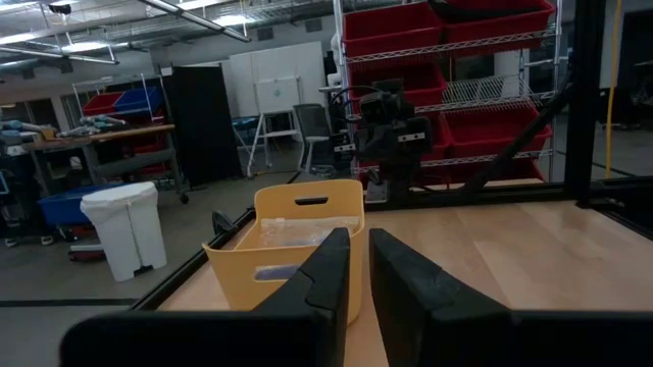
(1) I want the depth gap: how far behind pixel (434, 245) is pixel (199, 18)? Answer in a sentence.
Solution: The depth gap between pixel (434, 245) and the farther pixel (199, 18) is 3.76 metres.
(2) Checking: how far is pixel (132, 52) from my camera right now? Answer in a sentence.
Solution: The distance from the camera to pixel (132, 52) comes out to 5.29 metres.
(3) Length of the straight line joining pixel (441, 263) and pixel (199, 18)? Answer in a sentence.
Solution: Taking depth into account, pixel (441, 263) and pixel (199, 18) are 4.86 metres apart.
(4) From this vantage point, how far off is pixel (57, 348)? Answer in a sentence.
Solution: By my estimate, pixel (57, 348) is 1.64 metres from the camera.
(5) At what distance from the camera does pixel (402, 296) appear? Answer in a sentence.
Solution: The depth of pixel (402, 296) is 0.07 metres.
